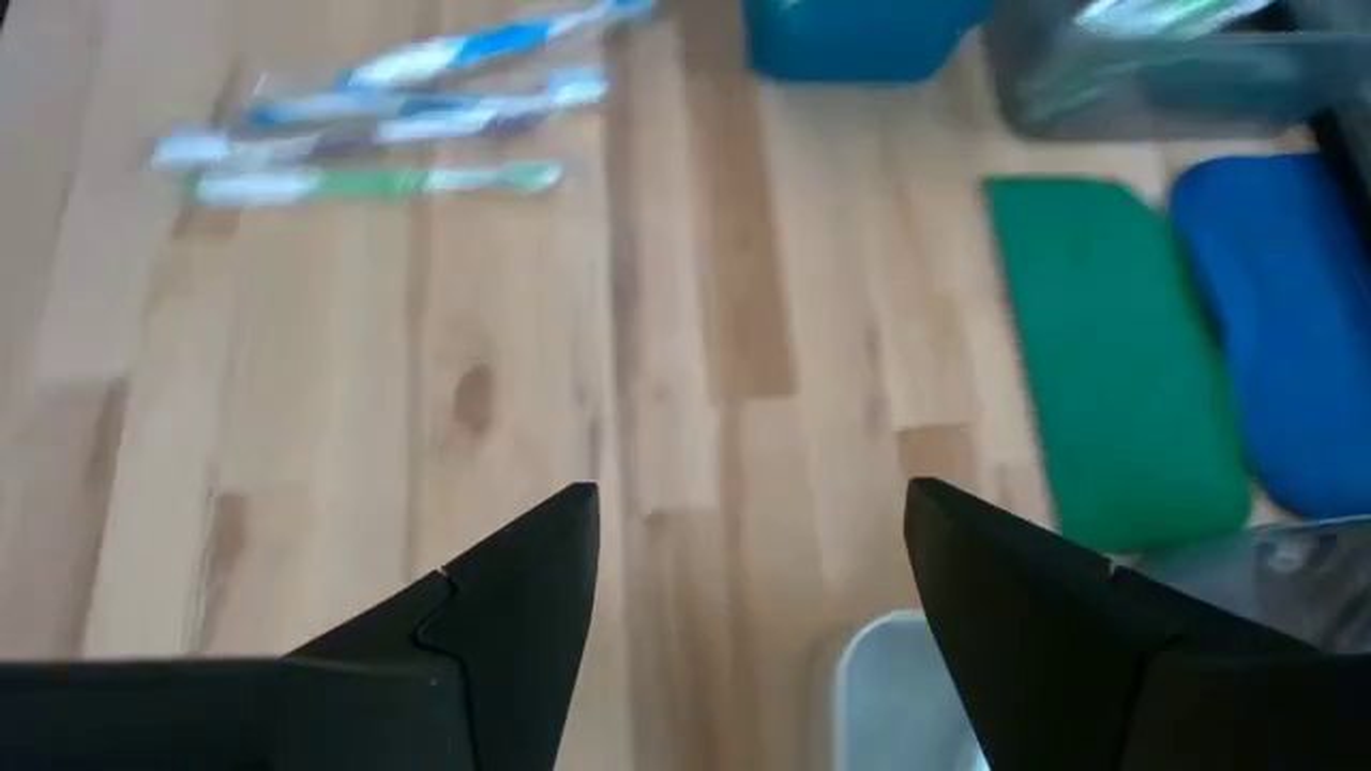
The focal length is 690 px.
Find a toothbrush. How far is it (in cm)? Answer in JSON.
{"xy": [273, 185], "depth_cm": 34.5}
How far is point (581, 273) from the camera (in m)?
0.35
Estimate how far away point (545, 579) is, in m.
0.08
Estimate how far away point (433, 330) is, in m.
0.33
